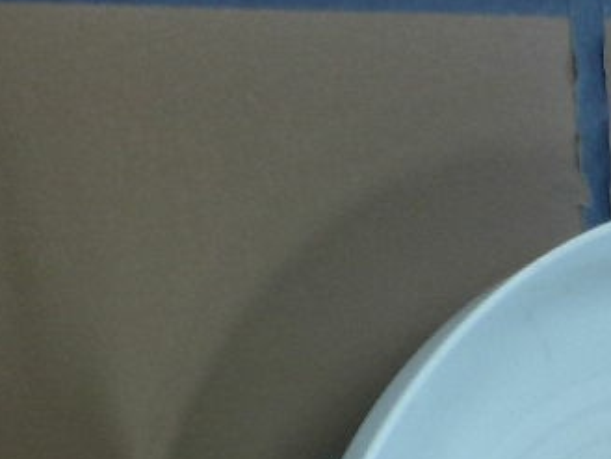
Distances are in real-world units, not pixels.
Between the spot at pixel (60,212) and the spot at pixel (275,435), the distance is 5.9 cm.
The distance between the lens and the spot at pixel (259,255) is 16.3 cm.
From the lens, the spot at pixel (363,91) is about 17.4 cm away.
